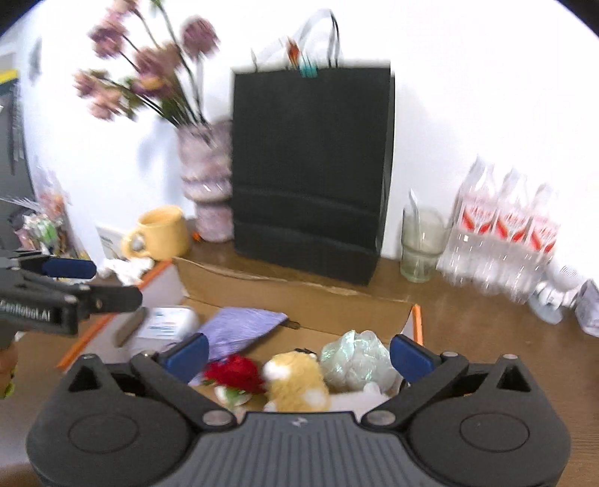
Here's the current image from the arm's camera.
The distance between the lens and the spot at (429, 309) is 38.7 cm.
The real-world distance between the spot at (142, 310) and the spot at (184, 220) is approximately 24.4 cm.
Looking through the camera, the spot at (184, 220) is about 51.2 cm away.
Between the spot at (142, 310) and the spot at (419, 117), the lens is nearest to the spot at (142, 310).
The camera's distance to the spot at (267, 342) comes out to 34.0 cm.
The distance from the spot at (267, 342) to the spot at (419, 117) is 40.9 cm.
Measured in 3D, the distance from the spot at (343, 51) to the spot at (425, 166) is 24.1 cm.
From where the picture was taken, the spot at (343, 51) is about 35.7 cm away.
